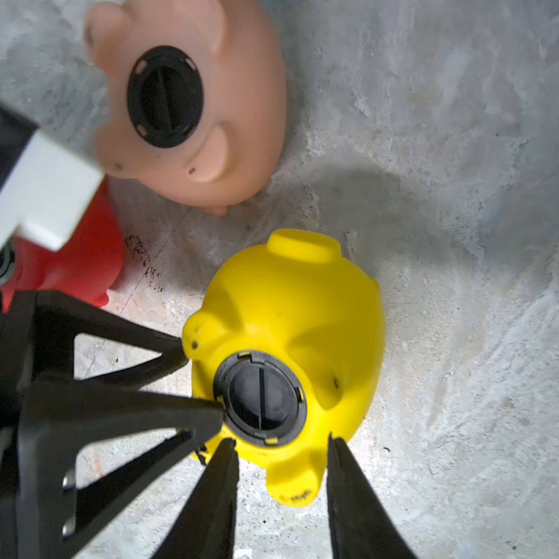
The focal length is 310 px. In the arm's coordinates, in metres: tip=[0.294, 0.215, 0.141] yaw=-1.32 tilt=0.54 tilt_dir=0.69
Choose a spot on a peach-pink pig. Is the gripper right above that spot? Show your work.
Peach-pink pig: at (235, 121)
Spot straight below the gripper: (301, 401)
Offset right in the image ≈ -0.034 m
Offset up in the image ≈ 0.122 m
Image right, in the arm's axes = (cos(yaw), sin(yaw)) = (cos(-1.32), sin(-1.32)) = (0.248, -0.969)
Image up, in the arm's axes = (-sin(yaw), cos(yaw)) = (0.969, 0.248)
Move = offset right × image right + offset up × image up = -0.034 × (0.248, -0.969) + 0.122 × (0.969, 0.248) = (0.110, 0.063) m
Target = tip + move = (0.294, 0.215) + (0.110, 0.063) = (0.404, 0.278) m
Length of the move = √(0.110² + 0.063²) = 0.127 m
Lined up (within 0.02 m)? 0.127 ≥ 0.02, so no
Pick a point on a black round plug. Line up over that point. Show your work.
Black round plug: at (260, 396)
Spot straight below the gripper: (301, 401)
Offset right in the image ≈ -0.020 m
Offset up in the image ≈ -0.001 m
Image right, in the arm's axes = (cos(yaw), sin(yaw)) = (cos(-1.32), sin(-1.32)) = (0.248, -0.969)
Image up, in the arm's axes = (-sin(yaw), cos(yaw)) = (0.969, 0.248)
Move = offset right × image right + offset up × image up = -0.020 × (0.248, -0.969) + (-0.001) × (0.969, 0.248) = (-0.006, 0.019) m
Target = tip + move = (0.294, 0.215) + (-0.006, 0.019) = (0.288, 0.234) m
Length of the move = √((-0.006)² + 0.019²) = 0.01992 m
Lined up to begin with (within 0.02 m)? 0.01992 < 0.02, so yes
